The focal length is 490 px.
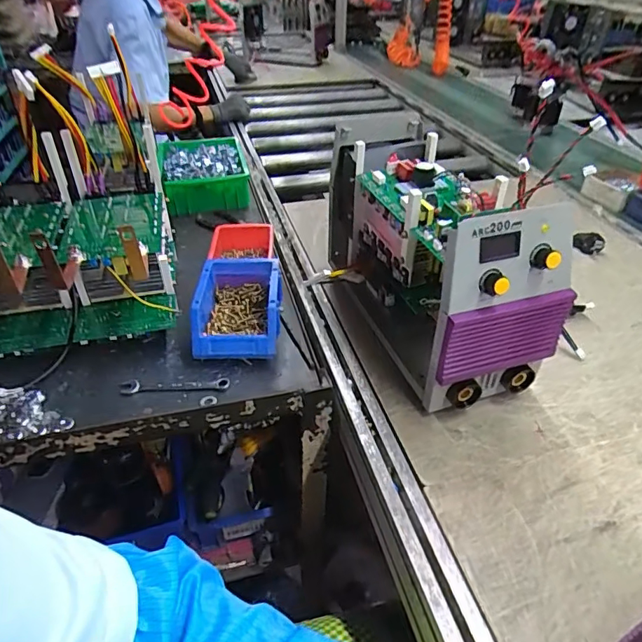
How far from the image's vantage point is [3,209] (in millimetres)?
671

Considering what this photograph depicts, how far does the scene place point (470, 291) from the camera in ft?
1.573

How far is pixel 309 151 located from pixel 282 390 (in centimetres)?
93.4

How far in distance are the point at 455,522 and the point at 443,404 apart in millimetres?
136

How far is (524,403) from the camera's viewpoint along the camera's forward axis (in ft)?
1.955

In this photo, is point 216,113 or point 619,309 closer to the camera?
point 619,309

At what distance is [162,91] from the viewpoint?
1.238m

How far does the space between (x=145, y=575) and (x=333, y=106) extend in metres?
1.638

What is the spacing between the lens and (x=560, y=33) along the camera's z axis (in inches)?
71.00

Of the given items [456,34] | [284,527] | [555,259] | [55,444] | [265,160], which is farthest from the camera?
[456,34]

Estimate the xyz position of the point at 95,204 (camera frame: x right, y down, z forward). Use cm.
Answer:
(-32.1, -16.6, 69.6)

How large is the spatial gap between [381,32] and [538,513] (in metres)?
2.689

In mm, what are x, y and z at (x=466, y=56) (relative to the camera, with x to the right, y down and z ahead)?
(722, -1314, 2429)

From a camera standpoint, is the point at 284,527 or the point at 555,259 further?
the point at 284,527

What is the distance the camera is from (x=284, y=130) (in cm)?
144.6

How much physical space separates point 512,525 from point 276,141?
124.4 centimetres

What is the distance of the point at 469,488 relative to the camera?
0.505 meters

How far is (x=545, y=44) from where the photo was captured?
136.5 centimetres

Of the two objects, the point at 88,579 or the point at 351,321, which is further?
the point at 351,321

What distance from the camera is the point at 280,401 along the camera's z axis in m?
0.588

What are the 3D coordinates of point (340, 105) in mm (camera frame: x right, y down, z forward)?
(69, -740, 1680)

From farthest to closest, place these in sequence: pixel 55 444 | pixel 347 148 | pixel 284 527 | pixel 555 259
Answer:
pixel 284 527, pixel 347 148, pixel 55 444, pixel 555 259

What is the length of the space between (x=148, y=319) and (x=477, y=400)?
424mm
